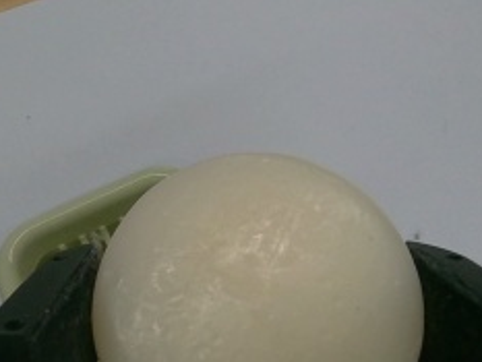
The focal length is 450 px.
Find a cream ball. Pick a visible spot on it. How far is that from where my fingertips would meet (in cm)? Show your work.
Where the fingertips would meet: pixel (243, 276), depth ≈ 11.4 cm
Cream ball: pixel (257, 305), depth ≈ 7.5 cm
Forward = object depth − fingertip depth = 7.5 − 11.4 = -3.9 cm
Right of the fingertips ≈ -0.1 cm
Down from the fingertips ≈ 0.2 cm
Straight-line distance = √(forward² + right² + down²) = √((-3.9)² + (-0.1)² + 0.2²) = 3.9 cm
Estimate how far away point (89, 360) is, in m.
0.086
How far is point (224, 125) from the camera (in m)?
0.228
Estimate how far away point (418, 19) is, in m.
0.254
